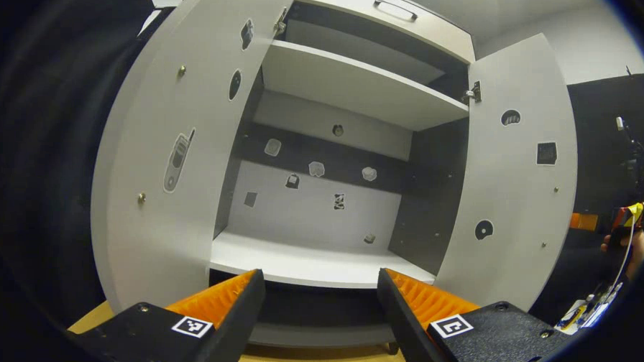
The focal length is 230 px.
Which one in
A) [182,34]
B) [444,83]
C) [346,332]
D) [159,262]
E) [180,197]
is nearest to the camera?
[182,34]

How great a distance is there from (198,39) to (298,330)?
1.895 ft

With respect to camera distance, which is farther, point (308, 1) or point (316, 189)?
point (316, 189)

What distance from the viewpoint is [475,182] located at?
38.8 cm

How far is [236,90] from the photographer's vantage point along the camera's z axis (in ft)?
0.836

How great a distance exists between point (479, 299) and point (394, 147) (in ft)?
1.734

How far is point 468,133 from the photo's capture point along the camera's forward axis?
0.432 metres

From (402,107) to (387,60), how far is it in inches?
7.30

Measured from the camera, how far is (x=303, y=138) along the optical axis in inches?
24.13

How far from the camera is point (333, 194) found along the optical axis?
0.638 m

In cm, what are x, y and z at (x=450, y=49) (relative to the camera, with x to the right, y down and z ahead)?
(32.1, -36.3, 41.4)

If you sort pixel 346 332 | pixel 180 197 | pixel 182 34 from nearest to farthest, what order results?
pixel 182 34 < pixel 180 197 < pixel 346 332

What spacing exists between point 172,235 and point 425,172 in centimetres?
59.2

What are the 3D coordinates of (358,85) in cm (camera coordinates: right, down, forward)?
(8.0, -23.6, 46.0)

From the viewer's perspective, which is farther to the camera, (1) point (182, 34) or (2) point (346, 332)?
(2) point (346, 332)

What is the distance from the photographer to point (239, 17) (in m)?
0.163

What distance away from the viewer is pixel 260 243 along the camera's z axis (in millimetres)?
518

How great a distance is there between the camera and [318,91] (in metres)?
0.540

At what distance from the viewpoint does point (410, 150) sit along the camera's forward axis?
67.6 cm

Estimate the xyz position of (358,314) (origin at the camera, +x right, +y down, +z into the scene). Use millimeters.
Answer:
(94, 406, 511)

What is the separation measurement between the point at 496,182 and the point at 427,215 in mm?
230

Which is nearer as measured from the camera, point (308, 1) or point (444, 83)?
point (308, 1)

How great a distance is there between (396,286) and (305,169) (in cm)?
52.0
